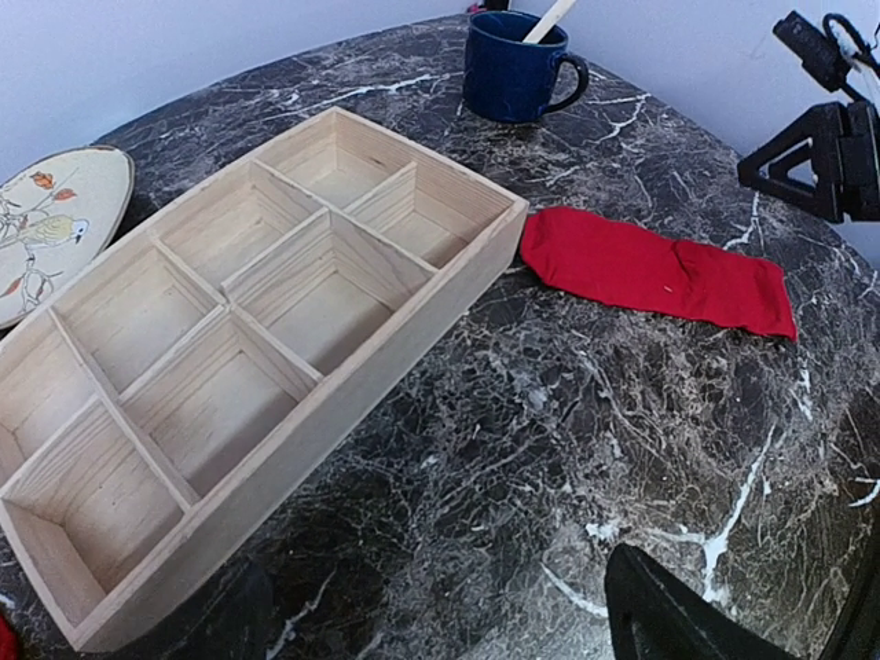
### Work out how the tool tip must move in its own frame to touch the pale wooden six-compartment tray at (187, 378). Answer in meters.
Left 0.126 m / down 0.027 m / forward 0.130 m

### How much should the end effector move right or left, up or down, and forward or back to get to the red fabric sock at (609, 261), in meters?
Right 0.120 m / up 0.006 m / forward 0.232 m

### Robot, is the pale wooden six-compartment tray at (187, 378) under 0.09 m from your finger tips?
No

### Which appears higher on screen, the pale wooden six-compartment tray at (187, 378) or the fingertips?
The pale wooden six-compartment tray at (187, 378)

